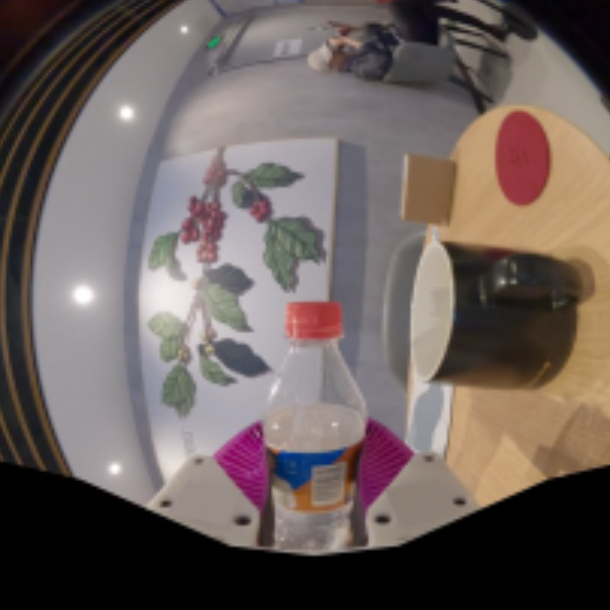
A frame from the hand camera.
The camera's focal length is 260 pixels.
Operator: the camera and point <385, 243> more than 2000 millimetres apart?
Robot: No
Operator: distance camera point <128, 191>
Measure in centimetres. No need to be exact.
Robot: 150 centimetres
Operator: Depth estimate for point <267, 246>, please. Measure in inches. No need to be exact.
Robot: 53 inches
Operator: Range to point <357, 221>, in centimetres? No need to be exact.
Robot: 130 centimetres
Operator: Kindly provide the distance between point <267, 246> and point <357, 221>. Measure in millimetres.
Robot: 482 millimetres
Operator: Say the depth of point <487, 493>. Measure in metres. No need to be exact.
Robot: 0.16 metres
